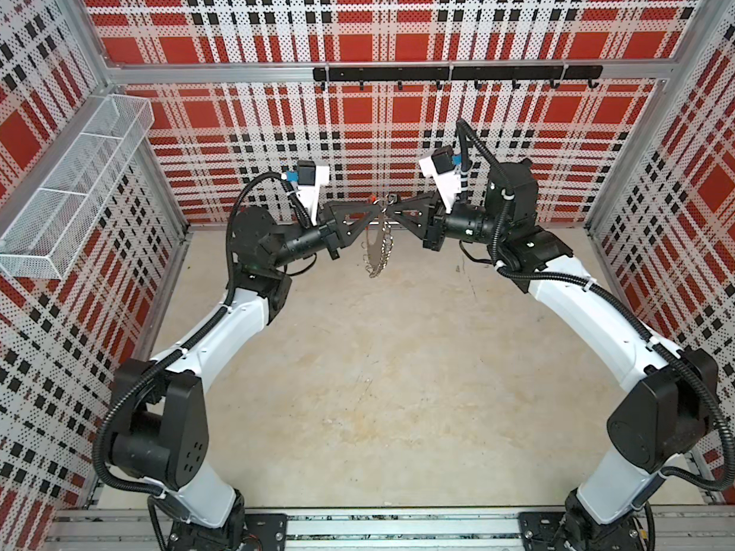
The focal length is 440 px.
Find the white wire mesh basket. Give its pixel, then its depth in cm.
(44, 241), 69.8 cm
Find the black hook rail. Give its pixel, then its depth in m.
(556, 73), 0.910 m
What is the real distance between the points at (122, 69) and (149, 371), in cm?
74.5
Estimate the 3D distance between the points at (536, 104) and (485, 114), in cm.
11.7
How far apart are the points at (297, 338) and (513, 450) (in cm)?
51.3
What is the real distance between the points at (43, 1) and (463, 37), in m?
0.781
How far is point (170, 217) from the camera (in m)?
1.215
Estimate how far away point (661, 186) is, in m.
1.001
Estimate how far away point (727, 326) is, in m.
0.813
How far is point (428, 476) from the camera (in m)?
0.817
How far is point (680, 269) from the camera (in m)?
0.937
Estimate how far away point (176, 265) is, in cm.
119.6
